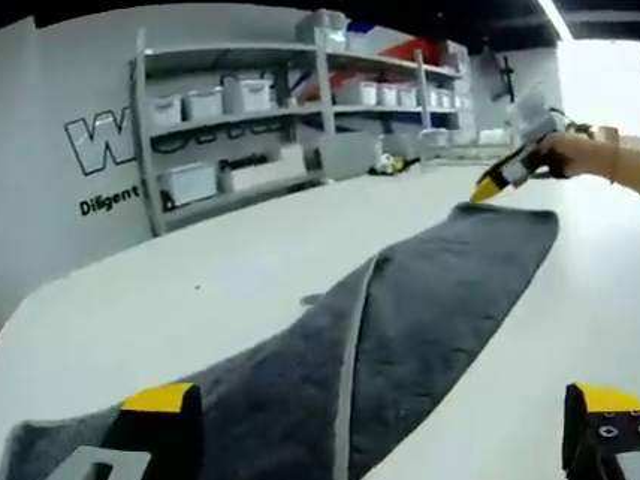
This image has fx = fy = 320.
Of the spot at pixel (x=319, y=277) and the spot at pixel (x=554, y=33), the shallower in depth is the spot at pixel (x=319, y=277).
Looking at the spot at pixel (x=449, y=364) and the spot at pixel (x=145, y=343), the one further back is the spot at pixel (x=145, y=343).
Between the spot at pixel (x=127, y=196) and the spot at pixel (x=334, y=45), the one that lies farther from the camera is the spot at pixel (x=334, y=45).
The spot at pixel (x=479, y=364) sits 18.7 centimeters from the camera.
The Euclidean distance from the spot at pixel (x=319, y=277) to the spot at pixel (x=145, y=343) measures 22.5 centimeters.
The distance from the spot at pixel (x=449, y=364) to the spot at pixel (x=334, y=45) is 305.5 centimeters.
